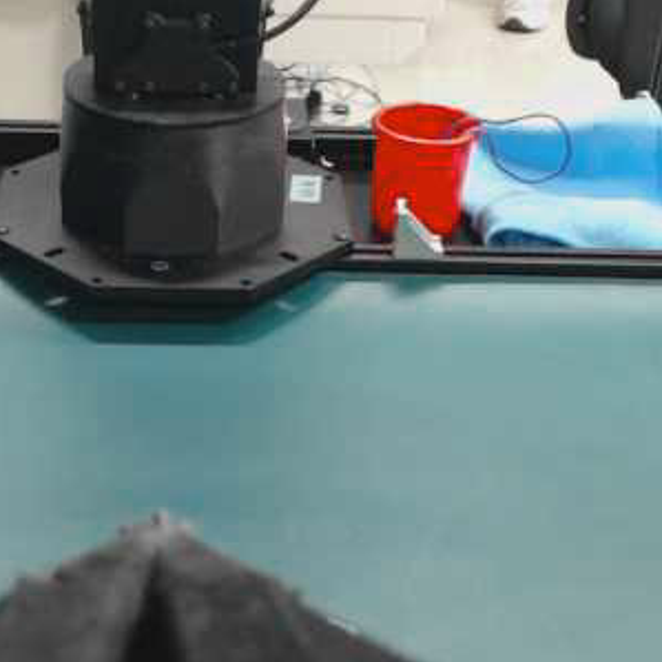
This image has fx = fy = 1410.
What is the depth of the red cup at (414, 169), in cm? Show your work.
True size ≈ 5.5 cm
Endpoints: (373, 167), (464, 173)
Size in pixels = √((464 - 373)² + (173 - 167)²) = 91 px
Distance from the camera = focal length × true size / size in pixels = 1410 × 5.5 / 91 = 85.2 cm
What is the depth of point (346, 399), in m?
0.720
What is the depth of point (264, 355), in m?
0.760
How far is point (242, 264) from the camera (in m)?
0.803
